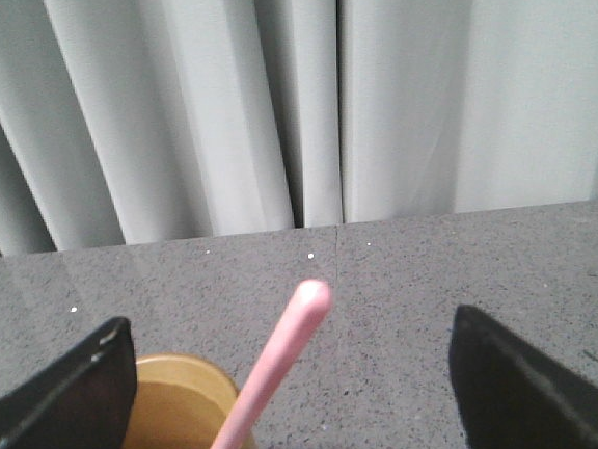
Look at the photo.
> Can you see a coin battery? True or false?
false
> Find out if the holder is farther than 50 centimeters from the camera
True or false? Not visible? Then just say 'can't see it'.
false
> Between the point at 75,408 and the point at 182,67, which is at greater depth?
The point at 182,67, by depth.
